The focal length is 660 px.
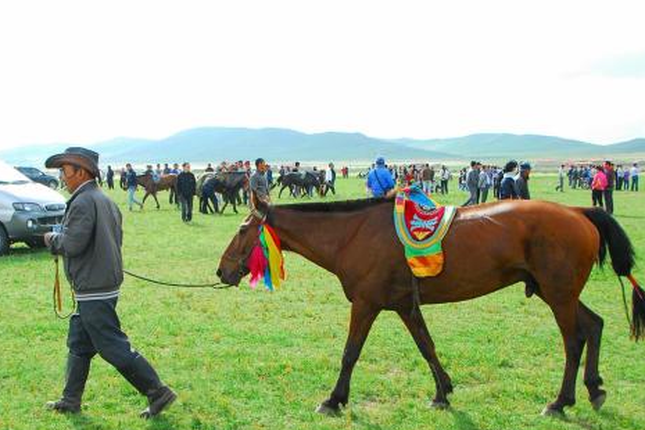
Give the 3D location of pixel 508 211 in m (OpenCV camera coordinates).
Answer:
(1.56, -0.03, 5.63)

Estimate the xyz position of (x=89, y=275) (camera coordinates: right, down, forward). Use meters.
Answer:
(-1.82, 0.47, 5.07)

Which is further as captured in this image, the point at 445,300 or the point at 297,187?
the point at 297,187

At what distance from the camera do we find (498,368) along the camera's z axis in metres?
6.61

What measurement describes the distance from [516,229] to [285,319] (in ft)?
12.6

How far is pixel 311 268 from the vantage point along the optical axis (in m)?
12.4

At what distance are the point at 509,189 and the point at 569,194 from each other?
24665 millimetres

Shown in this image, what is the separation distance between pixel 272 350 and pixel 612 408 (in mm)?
3359

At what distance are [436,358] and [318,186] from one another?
86.9ft

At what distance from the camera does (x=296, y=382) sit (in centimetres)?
613

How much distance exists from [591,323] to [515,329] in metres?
2.25

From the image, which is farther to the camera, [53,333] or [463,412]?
[53,333]

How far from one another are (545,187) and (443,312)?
133ft

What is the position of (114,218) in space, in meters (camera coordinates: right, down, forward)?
(-1.69, 0.03, 5.31)

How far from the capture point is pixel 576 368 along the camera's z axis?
18.1 ft

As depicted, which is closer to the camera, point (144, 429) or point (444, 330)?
point (144, 429)

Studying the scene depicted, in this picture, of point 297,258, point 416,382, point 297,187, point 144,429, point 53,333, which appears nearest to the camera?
point 144,429

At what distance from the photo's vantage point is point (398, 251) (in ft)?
18.2

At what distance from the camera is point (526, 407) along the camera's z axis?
5613mm

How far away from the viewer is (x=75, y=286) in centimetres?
511

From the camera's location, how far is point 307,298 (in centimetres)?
975

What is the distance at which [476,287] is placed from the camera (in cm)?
560

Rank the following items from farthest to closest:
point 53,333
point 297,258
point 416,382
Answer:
point 297,258 > point 53,333 > point 416,382
